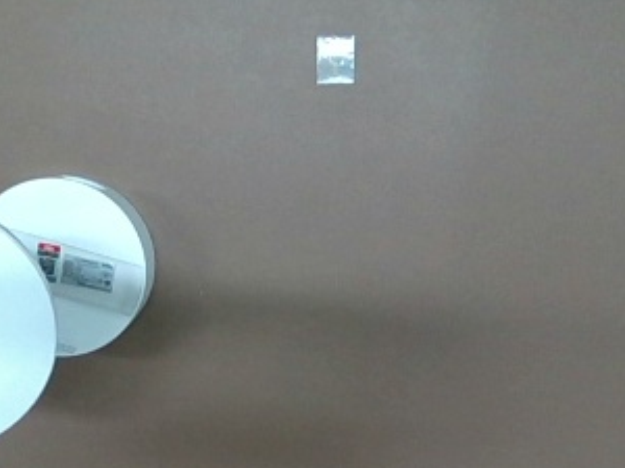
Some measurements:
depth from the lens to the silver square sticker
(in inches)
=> 20.4 inches
